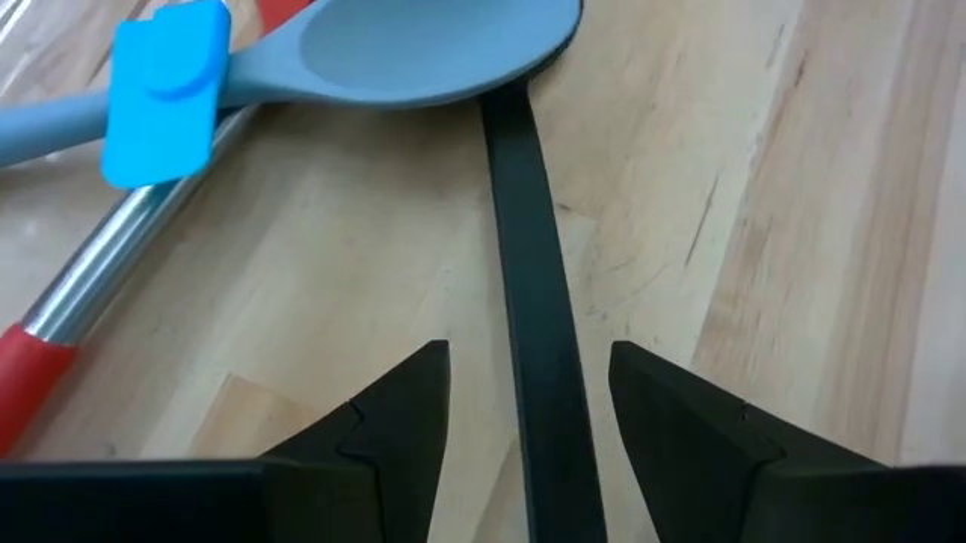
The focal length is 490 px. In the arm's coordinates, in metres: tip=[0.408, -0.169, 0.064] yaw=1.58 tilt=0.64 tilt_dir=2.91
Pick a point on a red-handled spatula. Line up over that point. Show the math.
Red-handled spatula: at (62, 340)
Going straight down, the gripper lands at: (508, 370)
Error right in the image ~ -0.120 m
Error up in the image ~ 0.008 m
Image right, in the arm's axes = (cos(yaw), sin(yaw)) = (cos(1.58), sin(1.58)) = (-0.009, 1.000)
Image up, in the arm's axes = (-sin(yaw), cos(yaw)) = (-1.000, -0.009)
Move = error right * image right + error up * image up = -0.120 * (-0.009, 1.000) + 0.008 * (-1.000, -0.009) = (-0.007, -0.120) m
New position = tip + move = (0.408, -0.169) + (-0.007, -0.120) = (0.401, -0.289) m
Distance to move = sqrt((-0.007)**2 + (-0.120)**2) = 0.120 m
Lined up before moving (within 0.02 m)? 0.120 >= 0.02, so no
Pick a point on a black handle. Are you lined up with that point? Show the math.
Black handle: at (527, 258)
Going straight down, the gripper lands at: (508, 370)
Error right in the image ~ 0.006 m
Error up in the image ~ 0.032 m
Image right, in the arm's axes = (cos(yaw), sin(yaw)) = (cos(1.58), sin(1.58)) = (-0.009, 1.000)
Image up, in the arm's axes = (-sin(yaw), cos(yaw)) = (-1.000, -0.009)
Move = error right * image right + error up * image up = 0.006 * (-0.009, 1.000) + 0.032 * (-1.000, -0.009) = (-0.032, 0.006) m
New position = tip + move = (0.408, -0.169) + (-0.032, 0.006) = (0.376, -0.163) m
Distance to move = sqrt((-0.032)**2 + 0.006**2) = 0.033 m
Lined up (within 0.02 m)? 0.033 >= 0.02, so no
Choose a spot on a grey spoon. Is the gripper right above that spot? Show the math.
Grey spoon: at (396, 52)
Going straight down, the gripper lands at: (508, 370)
Error right in the image ~ -0.034 m
Error up in the image ~ 0.092 m
Image right, in the arm's axes = (cos(yaw), sin(yaw)) = (cos(1.58), sin(1.58)) = (-0.009, 1.000)
Image up, in the arm's axes = (-sin(yaw), cos(yaw)) = (-1.000, -0.009)
Move = error right * image right + error up * image up = -0.034 * (-0.009, 1.000) + 0.092 * (-1.000, -0.009) = (-0.092, -0.035) m
New position = tip + move = (0.408, -0.169) + (-0.092, -0.035) = (0.316, -0.204) m
Distance to move = sqrt((-0.092)**2 + (-0.035)**2) = 0.098 m
Lined up (within 0.02 m)? 0.098 >= 0.02, so no
